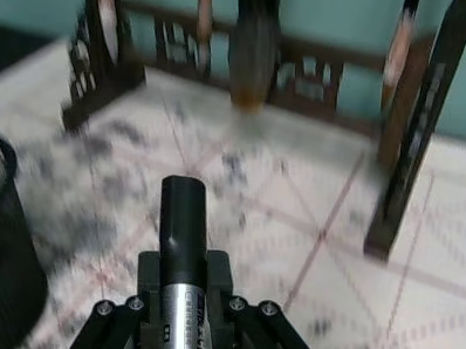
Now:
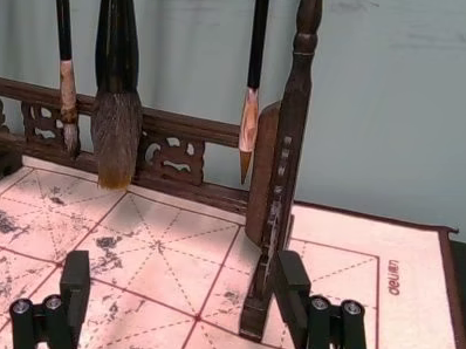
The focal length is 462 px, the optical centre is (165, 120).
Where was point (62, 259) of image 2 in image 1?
[191, 171]
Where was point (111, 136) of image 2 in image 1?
[251, 57]
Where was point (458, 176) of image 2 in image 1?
out of view
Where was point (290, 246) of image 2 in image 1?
[418, 176]
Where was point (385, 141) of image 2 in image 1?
out of view
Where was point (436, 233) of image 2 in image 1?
out of view
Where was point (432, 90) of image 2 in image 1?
out of view
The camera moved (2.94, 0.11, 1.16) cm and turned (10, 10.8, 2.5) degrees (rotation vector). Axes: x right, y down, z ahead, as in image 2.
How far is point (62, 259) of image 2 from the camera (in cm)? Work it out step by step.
Match in image 1: (191, 171)
Lens distortion: small
With the camera's turn undone = (191, 171) rotated by (-10, -10.8, -2.5) degrees = (107, 257)
Shift in x = 107 - 62 = 45 px
Pixels from centre = 107 - 165 = -58 px
Depth = (focal length · move right - pixels from centre · move ahead) / shift = (462 · 2.94 - (-58) · 1.16) / 45 = (1358.28 - (-67.28)) / 45 = 1425.56 / 45 = 31.7 cm
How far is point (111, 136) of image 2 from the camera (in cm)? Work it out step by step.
Match in image 1: (251, 57)
Lens distortion: small
With the camera's turn undone = (251, 57) rotated by (-10, -10.8, -2.5) degrees = (161, 137)
Shift in x = 161 - 111 = 50 px
Pixels from centre = 161 - 165 = -4 px
Depth = (focal length · move right - pixels from centre · move ahead) / shift = (462 · 2.94 - (-4) · 1.16) / 50 = (1358.28 - (-4.64)) / 50 = 1362.92 / 50 = 27.3 cm
